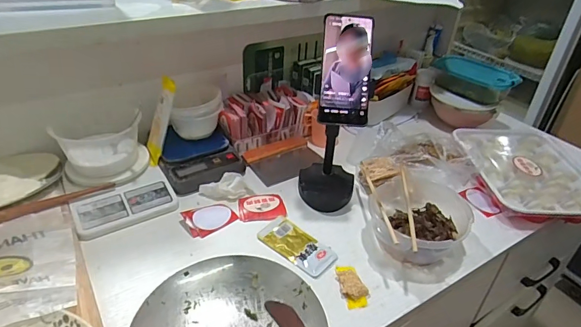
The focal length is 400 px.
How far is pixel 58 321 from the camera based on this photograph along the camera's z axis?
0.456m

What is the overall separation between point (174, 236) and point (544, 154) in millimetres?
749

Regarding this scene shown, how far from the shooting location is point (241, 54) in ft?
2.719

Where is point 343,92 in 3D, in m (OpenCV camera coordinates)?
(0.077, -0.103, 0.575)

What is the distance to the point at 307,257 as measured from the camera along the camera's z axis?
0.599 m

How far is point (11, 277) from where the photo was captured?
1.660 feet

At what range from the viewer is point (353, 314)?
0.531m

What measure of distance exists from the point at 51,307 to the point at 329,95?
0.441 metres

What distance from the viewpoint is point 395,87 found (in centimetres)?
93.0

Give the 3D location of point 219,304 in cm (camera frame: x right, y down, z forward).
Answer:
(-9.3, 18.4, 51.7)

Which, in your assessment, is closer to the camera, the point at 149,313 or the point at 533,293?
the point at 149,313

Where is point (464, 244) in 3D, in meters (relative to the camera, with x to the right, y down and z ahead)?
(0.283, 0.132, 0.644)

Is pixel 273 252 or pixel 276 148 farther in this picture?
pixel 276 148

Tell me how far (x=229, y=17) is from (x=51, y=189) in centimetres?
42.4

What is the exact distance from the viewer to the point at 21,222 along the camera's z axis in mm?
607

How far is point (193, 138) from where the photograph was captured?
0.787m

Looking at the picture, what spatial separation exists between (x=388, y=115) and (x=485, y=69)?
0.791 ft

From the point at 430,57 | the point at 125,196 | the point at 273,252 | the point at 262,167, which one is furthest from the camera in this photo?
the point at 430,57

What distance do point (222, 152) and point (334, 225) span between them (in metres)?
0.272

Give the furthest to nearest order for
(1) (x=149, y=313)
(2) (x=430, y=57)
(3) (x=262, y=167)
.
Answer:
(2) (x=430, y=57) > (3) (x=262, y=167) > (1) (x=149, y=313)

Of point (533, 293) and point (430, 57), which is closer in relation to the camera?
point (533, 293)

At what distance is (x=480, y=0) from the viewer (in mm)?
1867

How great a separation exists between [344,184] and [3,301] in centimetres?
52.6
